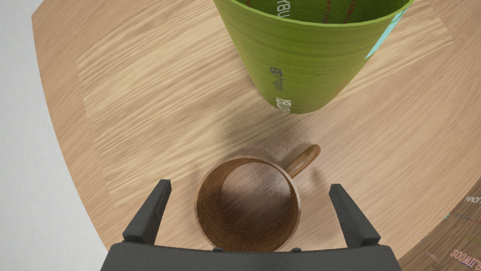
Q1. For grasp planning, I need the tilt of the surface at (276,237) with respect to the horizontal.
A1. 87°

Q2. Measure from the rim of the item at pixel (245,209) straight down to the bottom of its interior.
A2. 62 mm

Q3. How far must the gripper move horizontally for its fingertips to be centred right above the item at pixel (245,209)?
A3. 20 mm

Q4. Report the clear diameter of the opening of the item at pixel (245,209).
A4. 78 mm

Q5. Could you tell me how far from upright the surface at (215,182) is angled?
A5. 4°

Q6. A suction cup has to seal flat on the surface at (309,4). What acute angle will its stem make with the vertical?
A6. 88°

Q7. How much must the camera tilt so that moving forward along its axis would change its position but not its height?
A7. 78°

